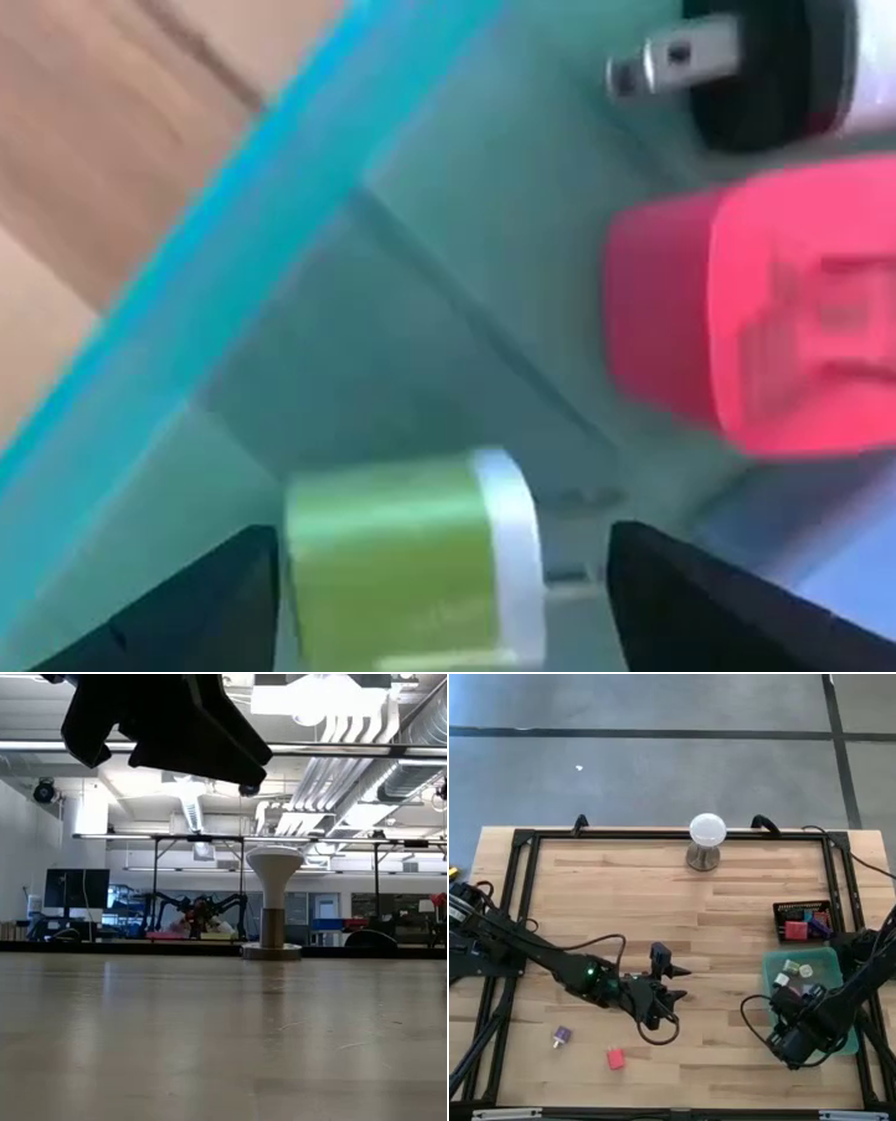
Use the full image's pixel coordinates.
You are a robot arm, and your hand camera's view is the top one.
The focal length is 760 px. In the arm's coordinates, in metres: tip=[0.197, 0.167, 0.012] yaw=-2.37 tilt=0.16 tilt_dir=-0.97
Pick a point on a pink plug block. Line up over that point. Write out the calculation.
Pink plug block: pixel (803, 296)
Going straight down, the gripper lands at: (461, 548)
Error right in the image ~ 0.039 m
Error up in the image ~ 0.036 m
Image right, in the arm's axes = (cos(yaw), sin(yaw)) = (cos(-2.37), sin(-2.37)) = (-0.717, -0.697)
Image up, in the arm's axes = (-sin(yaw), cos(yaw)) = (0.697, -0.717)
Move = error right * image right + error up * image up = 0.039 * (-0.717, -0.697) + 0.036 * (0.697, -0.717) = (-0.003, -0.053) m
Target = tip + move = (0.197, 0.167) + (-0.003, -0.053) = (0.194, 0.114) m
Distance to move = sqrt((-0.003)**2 + (-0.053)**2) = 0.053 m
Lined up already (within 0.02 m)? 0.053 >= 0.02, so no
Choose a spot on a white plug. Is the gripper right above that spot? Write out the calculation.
White plug: pixel (851, 57)
Going straight down, the gripper lands at: (461, 548)
Error right in the image ~ 0.046 m
Error up in the image ~ 0.065 m
Image right, in the arm's axes = (cos(yaw), sin(yaw)) = (cos(-2.37), sin(-2.37)) = (-0.717, -0.697)
Image up, in the arm's axes = (-sin(yaw), cos(yaw)) = (0.697, -0.717)
Move = error right * image right + error up * image up = 0.046 * (-0.717, -0.697) + 0.065 * (0.697, -0.717) = (0.012, -0.079) m
Target = tip + move = (0.197, 0.167) + (0.012, -0.079) = (0.209, 0.088) m
Distance to move = sqrt(0.012**2 + (-0.079)**2) = 0.080 m
Lined up (within 0.02 m)? 0.080 >= 0.02, so no
